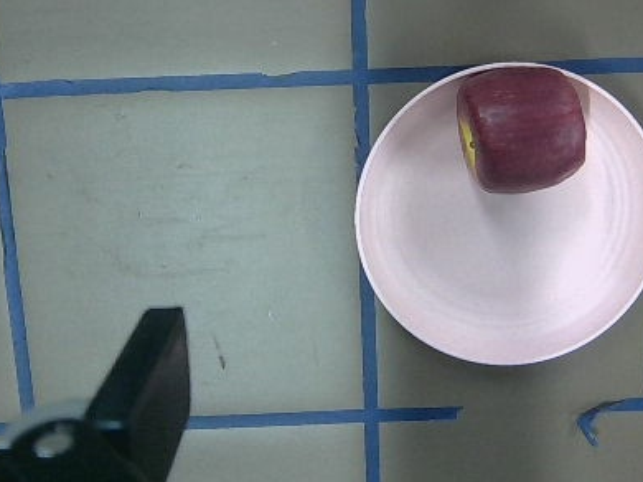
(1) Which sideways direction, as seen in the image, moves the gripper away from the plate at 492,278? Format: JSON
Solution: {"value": "left"}
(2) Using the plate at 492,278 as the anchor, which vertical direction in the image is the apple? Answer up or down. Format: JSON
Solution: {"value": "up"}
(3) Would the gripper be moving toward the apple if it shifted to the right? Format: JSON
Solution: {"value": true}
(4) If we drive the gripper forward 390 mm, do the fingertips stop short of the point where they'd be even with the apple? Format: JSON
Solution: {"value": false}
